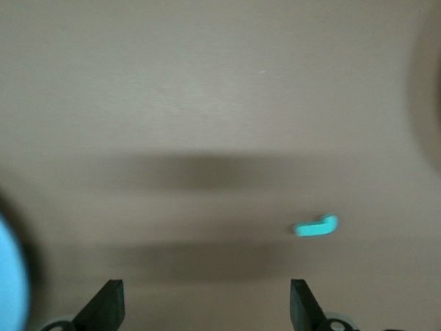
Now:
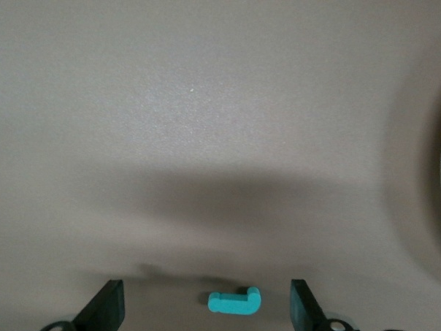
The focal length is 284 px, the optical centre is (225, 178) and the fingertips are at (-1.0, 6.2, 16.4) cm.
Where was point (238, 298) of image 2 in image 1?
[316, 223]
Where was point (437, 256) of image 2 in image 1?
out of view
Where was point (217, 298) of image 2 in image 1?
[302, 226]
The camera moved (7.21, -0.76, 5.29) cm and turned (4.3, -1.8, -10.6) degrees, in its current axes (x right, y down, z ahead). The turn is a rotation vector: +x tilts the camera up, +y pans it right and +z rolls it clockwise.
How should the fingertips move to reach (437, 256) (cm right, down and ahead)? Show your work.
In image 1: out of view, so can't triangulate
Depth by eye ≈ 18.5 cm
Right of the camera ≈ 14.0 cm
Down from the camera ≈ 5.1 cm
From the fingertips = (right, down, depth) - fingertips = (14.0, 5.1, 18.5) - (-1.0, 6.2, 16.4) = (15.0, -1.1, 2.1) cm
Would the fingertips close on that exact spot? no
